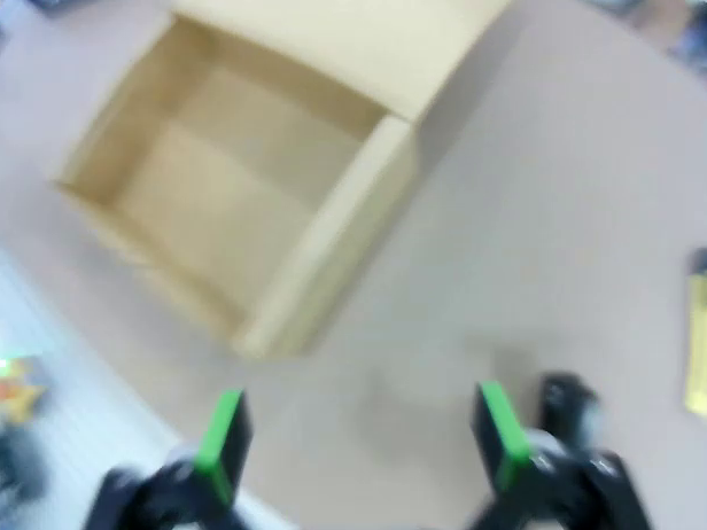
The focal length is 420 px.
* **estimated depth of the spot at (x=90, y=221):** 11.0 inches
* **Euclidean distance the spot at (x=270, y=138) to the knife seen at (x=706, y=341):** 17.0 inches
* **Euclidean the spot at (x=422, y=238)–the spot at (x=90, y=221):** 10.4 inches
